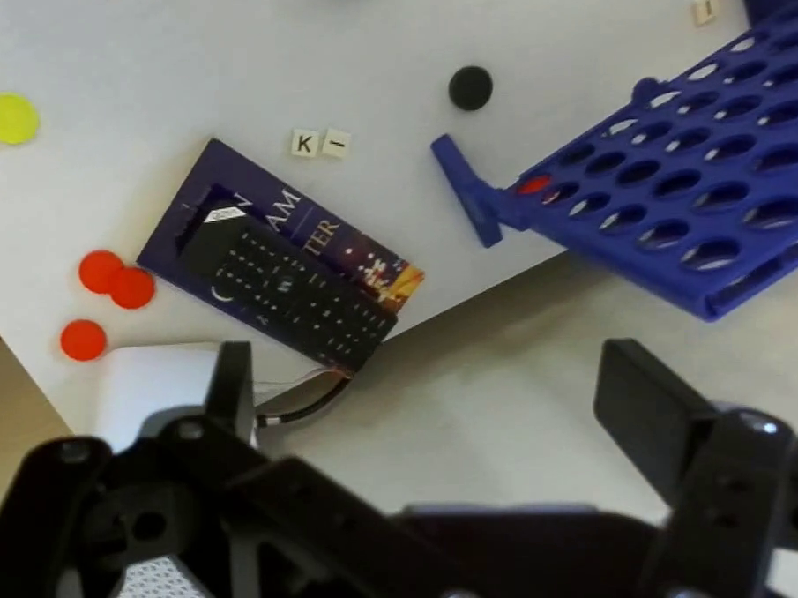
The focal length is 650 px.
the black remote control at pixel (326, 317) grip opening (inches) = 2.3
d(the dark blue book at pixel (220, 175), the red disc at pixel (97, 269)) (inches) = 4.6
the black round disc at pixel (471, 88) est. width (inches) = 1.3
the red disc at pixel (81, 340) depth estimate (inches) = 19.0
